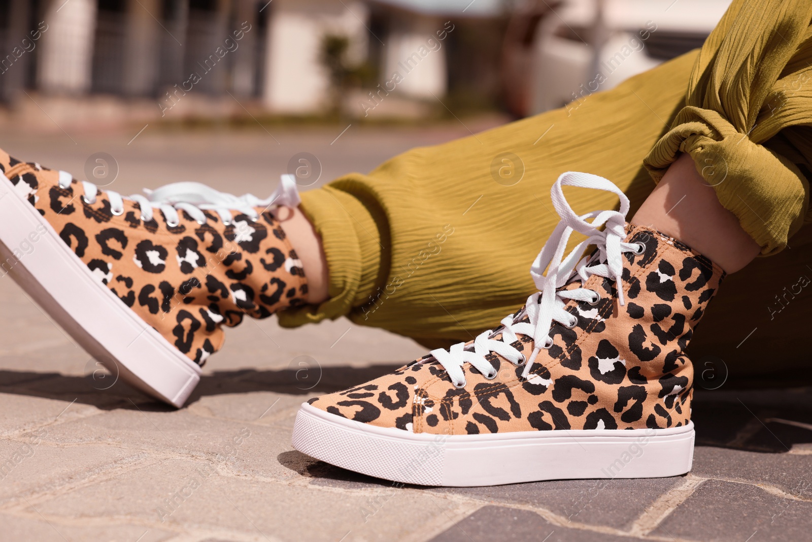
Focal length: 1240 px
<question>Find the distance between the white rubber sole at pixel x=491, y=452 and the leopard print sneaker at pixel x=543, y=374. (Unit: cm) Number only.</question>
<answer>6.3</answer>
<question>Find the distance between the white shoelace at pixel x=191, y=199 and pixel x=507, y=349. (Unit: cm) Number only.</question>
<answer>30.2</answer>
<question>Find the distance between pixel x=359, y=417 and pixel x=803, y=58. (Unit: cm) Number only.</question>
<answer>36.2</answer>
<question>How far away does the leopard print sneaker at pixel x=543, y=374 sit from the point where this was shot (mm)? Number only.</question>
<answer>811</answer>
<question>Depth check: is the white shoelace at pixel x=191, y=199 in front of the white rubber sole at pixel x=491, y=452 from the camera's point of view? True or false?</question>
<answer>false</answer>
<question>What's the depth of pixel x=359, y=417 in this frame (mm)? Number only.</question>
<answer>778</answer>
